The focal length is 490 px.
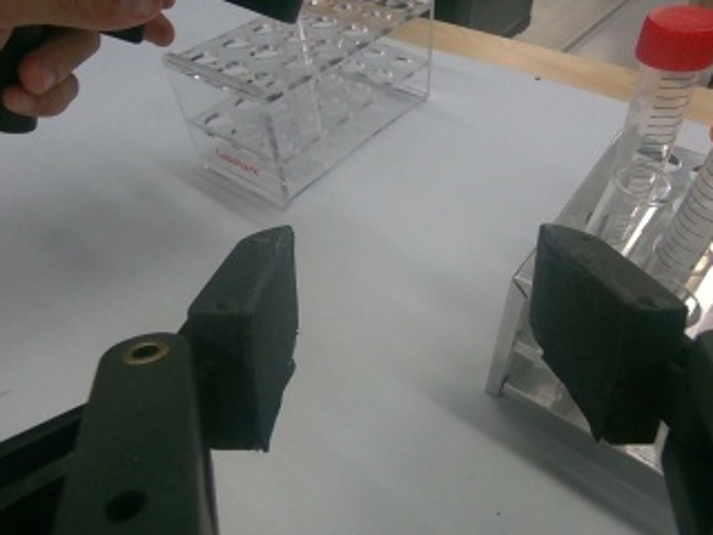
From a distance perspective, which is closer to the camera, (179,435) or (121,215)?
(179,435)

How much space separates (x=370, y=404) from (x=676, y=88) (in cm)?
15.5

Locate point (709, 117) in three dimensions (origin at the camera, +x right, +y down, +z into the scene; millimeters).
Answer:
(279, -119, 366)

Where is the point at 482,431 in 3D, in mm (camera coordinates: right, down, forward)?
(50, 65, 191)

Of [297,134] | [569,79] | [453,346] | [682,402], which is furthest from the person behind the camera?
[569,79]

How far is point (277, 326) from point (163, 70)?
1.350 ft

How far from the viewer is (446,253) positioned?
25.8 cm

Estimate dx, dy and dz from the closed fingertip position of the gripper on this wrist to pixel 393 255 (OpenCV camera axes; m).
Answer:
(0.005, -0.013, 0.147)

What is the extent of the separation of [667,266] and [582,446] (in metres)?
0.081

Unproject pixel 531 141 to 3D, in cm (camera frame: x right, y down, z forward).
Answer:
(11.8, -8.5, 32.1)

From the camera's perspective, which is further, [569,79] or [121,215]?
[569,79]

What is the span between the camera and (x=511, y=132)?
0.330 meters

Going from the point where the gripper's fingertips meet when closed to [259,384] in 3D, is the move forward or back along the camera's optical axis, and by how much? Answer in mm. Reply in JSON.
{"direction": "back", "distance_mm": 35}

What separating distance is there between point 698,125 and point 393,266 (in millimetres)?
248

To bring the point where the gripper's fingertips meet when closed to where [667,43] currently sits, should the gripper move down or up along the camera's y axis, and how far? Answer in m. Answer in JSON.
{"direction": "up", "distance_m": 0.068}

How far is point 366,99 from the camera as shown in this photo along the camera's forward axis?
310mm

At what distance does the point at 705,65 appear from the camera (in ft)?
0.429

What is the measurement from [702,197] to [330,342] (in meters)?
0.154

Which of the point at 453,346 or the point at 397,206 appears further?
the point at 397,206

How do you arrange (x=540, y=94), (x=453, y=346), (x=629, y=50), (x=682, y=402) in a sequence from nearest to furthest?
(x=682, y=402), (x=453, y=346), (x=540, y=94), (x=629, y=50)

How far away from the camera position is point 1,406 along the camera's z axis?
0.702 ft

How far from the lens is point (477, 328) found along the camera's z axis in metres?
0.224

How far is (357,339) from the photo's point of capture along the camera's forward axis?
0.738ft

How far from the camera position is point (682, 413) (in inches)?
2.75

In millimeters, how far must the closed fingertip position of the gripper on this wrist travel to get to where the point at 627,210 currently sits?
99

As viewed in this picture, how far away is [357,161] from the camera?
318 millimetres

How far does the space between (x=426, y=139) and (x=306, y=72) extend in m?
0.105
